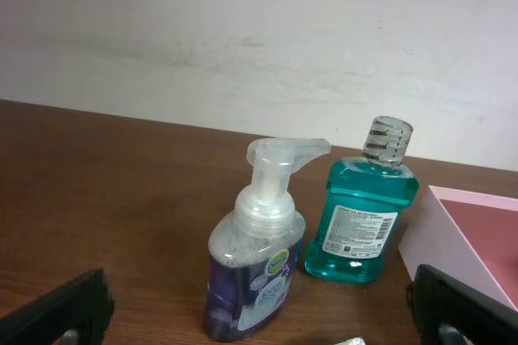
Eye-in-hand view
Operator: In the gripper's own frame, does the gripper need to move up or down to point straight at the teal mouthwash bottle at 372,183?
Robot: Move the gripper down.
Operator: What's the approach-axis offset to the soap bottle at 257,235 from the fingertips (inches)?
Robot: 3.8 in from the fingertips.
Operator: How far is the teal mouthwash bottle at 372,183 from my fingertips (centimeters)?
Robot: roughly 18.7 cm
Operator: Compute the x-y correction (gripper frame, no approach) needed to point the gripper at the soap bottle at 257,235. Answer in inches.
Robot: You'd move 0.1 in to the left and 2.1 in down.
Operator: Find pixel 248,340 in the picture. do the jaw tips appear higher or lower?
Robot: In the picture, the jaw tips appear higher than pixel 248,340.
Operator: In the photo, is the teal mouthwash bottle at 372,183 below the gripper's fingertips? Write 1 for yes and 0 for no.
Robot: 0.
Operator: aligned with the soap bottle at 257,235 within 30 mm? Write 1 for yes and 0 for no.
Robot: 0
